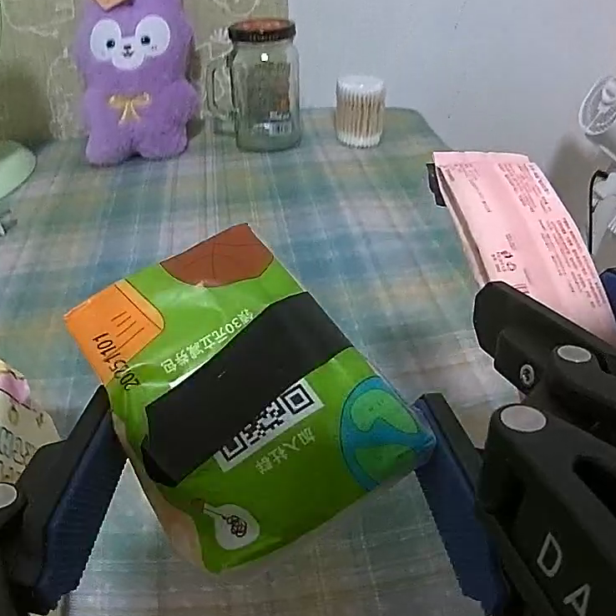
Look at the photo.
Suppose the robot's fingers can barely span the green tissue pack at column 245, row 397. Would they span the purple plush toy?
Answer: No.
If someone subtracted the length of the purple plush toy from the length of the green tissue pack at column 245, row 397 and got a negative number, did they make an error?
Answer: No.
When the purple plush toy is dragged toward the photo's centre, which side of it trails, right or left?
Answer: Left.
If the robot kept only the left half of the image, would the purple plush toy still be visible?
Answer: Yes.
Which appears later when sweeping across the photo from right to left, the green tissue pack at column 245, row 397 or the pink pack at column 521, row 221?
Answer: The green tissue pack.
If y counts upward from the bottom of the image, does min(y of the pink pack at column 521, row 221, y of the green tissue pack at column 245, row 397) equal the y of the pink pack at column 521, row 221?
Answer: No.
